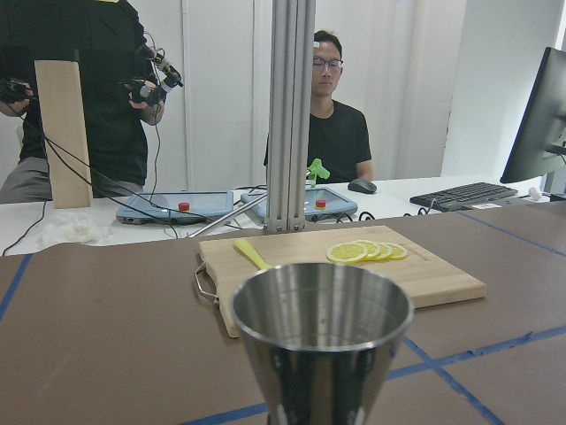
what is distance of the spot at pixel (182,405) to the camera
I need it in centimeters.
33.3 cm
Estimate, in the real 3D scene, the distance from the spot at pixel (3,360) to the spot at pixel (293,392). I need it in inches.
13.1 in
